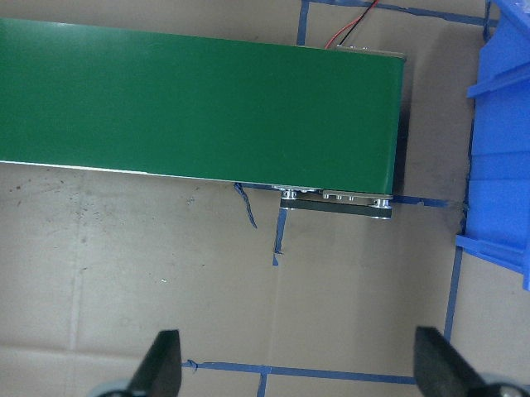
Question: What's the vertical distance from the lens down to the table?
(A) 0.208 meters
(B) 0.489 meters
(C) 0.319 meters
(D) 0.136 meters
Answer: B

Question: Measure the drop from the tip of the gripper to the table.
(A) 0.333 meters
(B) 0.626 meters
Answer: A

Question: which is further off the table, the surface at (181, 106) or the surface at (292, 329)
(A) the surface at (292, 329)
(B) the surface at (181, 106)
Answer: B

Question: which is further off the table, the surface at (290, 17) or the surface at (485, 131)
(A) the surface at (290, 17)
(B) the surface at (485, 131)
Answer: B

